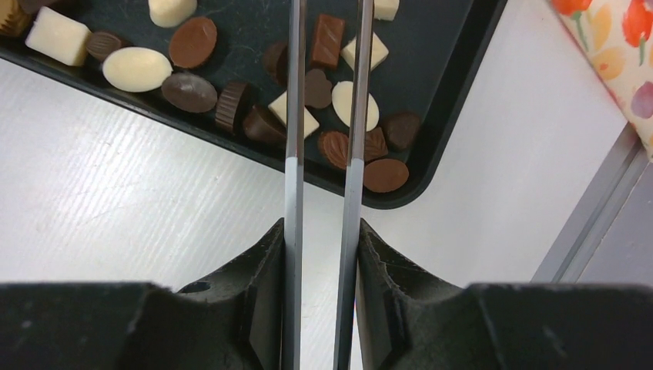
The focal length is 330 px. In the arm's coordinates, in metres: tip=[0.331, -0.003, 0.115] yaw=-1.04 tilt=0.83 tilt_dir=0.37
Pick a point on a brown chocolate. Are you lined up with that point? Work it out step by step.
Brown chocolate: at (386, 171)
Spot straight below the gripper: (300, 198)
Gap right in the picture ≈ 0.062 m
Gap up in the picture ≈ 0.020 m
Picture right, in the arm's axes = (cos(yaw), sin(yaw)) = (cos(-1.04), sin(-1.04)) = (0.506, -0.862)
Picture up, in the arm's axes = (-sin(yaw), cos(yaw)) = (0.862, 0.506)
Move = gap right × picture right + gap up × picture up = 0.062 × (0.506, -0.862) + 0.020 × (0.862, 0.506) = (0.049, -0.043) m
Goal = tip + move = (0.331, -0.003) + (0.049, -0.043) = (0.380, -0.046) m
Distance to move = √(0.049² + (-0.043)²) = 0.065 m
Lined up (within 0.02 m)? 0.065 ≥ 0.02, so no
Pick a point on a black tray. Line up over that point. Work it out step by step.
Black tray: at (436, 36)
Spot straight below the gripper: (300, 198)
Gap right in the picture ≈ 0.107 m
Gap up in the picture ≈ 0.124 m
Picture right, in the arm's axes = (cos(yaw), sin(yaw)) = (cos(-1.04), sin(-1.04)) = (0.506, -0.862)
Picture up, in the arm's axes = (-sin(yaw), cos(yaw)) = (0.862, 0.506)
Move = gap right × picture right + gap up × picture up = 0.107 × (0.506, -0.862) + 0.124 × (0.862, 0.506) = (0.161, -0.029) m
Goal = tip + move = (0.331, -0.003) + (0.161, -0.029) = (0.492, -0.032) m
Distance to move = √(0.161² + (-0.029)²) = 0.164 m
Already lined up (within 0.02 m)? 0.164 ≥ 0.02, so no
